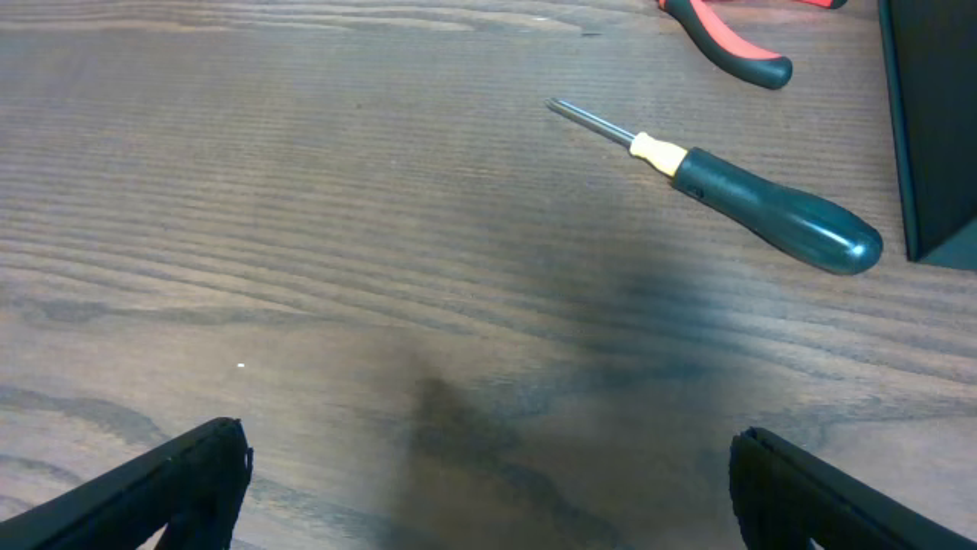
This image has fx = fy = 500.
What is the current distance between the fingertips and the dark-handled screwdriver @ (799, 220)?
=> approximately 151mm
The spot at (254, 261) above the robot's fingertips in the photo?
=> yes
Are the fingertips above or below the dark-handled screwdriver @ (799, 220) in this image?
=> below
